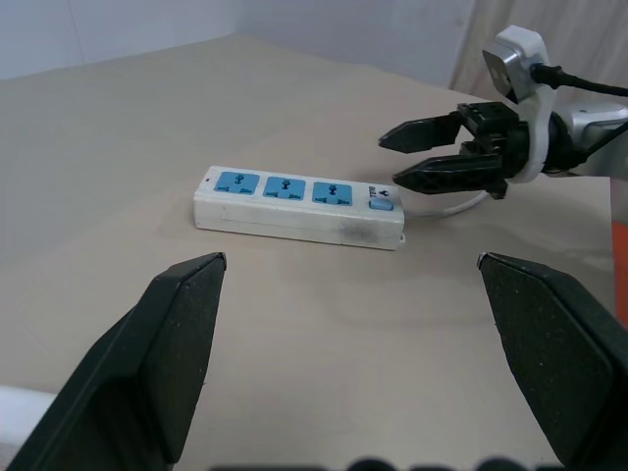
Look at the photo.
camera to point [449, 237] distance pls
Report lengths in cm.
The camera is 36.0 centimetres from point [449, 237].
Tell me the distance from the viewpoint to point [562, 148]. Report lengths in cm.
29.4 centimetres.
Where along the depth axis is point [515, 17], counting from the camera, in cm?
It's 124.9 centimetres away.
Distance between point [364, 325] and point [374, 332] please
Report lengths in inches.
Estimated: 0.3 inches.
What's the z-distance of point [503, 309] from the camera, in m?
It's roughly 0.091 metres from the lens.
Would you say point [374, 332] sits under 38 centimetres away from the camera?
Yep.
